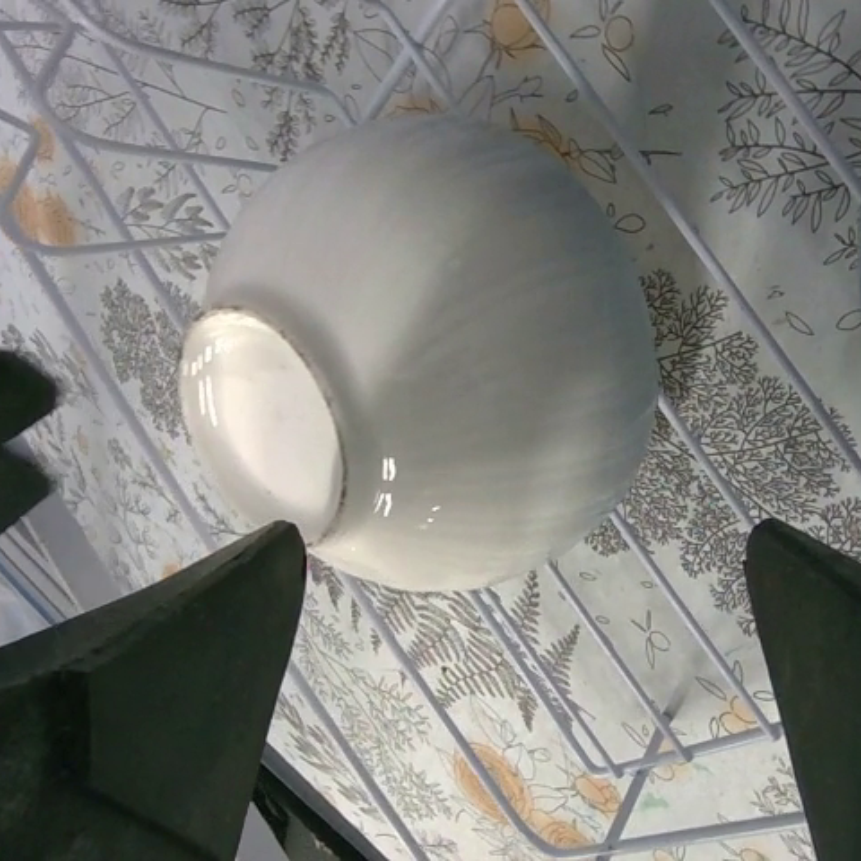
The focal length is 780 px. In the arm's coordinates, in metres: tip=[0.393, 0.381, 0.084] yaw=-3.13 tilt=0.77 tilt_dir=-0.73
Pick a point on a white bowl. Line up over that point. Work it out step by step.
White bowl: pixel (418, 377)
Spot straight below the gripper: (586, 493)
Offset right in the picture ≈ -0.020 m
Offset up in the picture ≈ 0.030 m
Picture right, in the arm's axes = (cos(yaw), sin(yaw)) = (cos(-3.13), sin(-3.13)) = (-1.000, -0.012)
Picture up, in the arm's axes = (-sin(yaw), cos(yaw)) = (0.012, -1.000)
Move = offset right × picture right + offset up × picture up = -0.020 × (-1.000, -0.012) + 0.030 × (0.012, -1.000) = (0.020, -0.030) m
Goal = tip + move = (0.393, 0.381) + (0.020, -0.030) = (0.413, 0.351) m
Distance to move = √(0.020² + (-0.030)²) = 0.036 m
Lined up before moving (within 0.02 m)? 0.036 ≥ 0.02, so no
